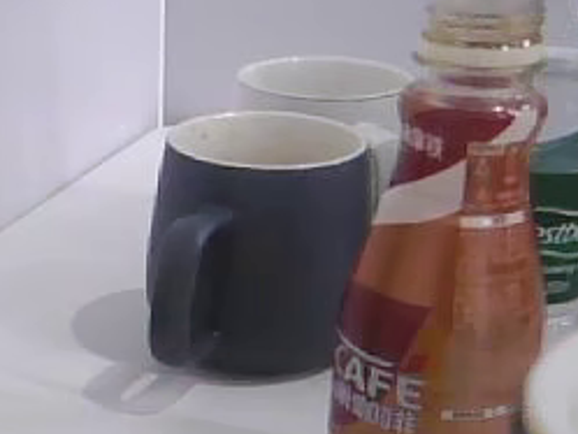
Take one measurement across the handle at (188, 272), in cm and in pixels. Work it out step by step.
Actual size ~ 5.5 cm
Edge pixels: (178, 366), (195, 214)
Size in the image = sqrt((195 - 178)**2 + (366 - 214)**2) = 153 px
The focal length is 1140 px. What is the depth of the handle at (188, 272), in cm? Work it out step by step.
Distance from the camera = focal length * actual size / size in the image = 1140 * 5.5 / 153 = 41.0 cm
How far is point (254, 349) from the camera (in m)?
0.433
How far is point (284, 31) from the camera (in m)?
0.743
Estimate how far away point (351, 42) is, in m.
0.732
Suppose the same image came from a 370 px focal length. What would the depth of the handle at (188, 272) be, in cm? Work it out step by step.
Distance from the camera = focal length * actual size / size in the image = 370 * 5.5 / 153 = 13.3 cm
